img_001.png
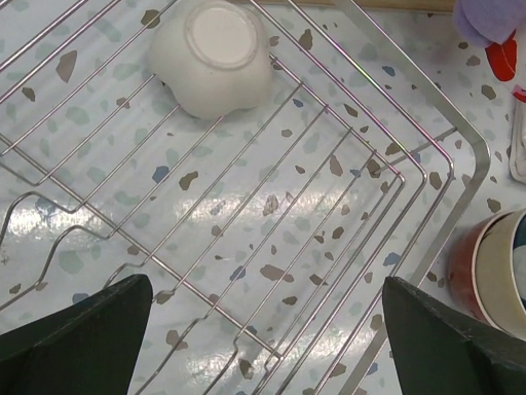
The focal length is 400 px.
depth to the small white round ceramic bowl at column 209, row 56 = 29.2cm
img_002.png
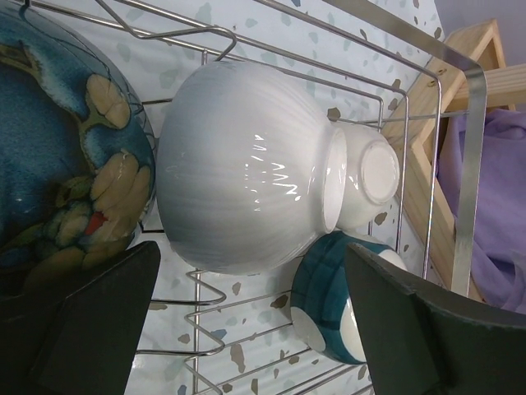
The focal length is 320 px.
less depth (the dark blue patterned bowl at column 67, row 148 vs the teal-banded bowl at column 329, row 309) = The dark blue patterned bowl
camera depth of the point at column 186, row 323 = 24.7cm
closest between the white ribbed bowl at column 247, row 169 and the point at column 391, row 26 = The white ribbed bowl at column 247, row 169
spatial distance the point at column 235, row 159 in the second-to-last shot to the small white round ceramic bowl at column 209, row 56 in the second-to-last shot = 9.0cm
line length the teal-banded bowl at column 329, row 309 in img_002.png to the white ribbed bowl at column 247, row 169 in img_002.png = 15.1cm
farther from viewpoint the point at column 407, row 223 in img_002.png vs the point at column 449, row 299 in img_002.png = The point at column 407, row 223 in img_002.png
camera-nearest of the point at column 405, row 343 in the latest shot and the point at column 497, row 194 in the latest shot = The point at column 405, row 343 in the latest shot
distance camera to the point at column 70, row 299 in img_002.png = 8.4cm
